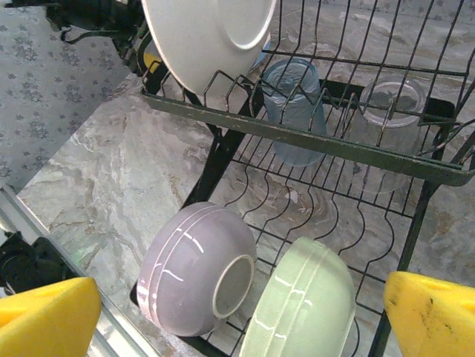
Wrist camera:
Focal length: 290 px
Where's the white plate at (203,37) relative to the claw, left or right?
Answer: left
Give the distance from the end effector fingertips to the pale green bowl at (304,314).
Answer: 15.8 cm
Is the dish rack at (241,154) still farther away than 60 cm along the line the tool tip is pointing?
Answer: no
Tell me whether the white plate is above or below the gripper axis in the wrist view, and how far.
Answer: 7.5 cm up
Robot, how far forward along the approach axis is the white plate from your fingertips?
Answer: 16.4 cm
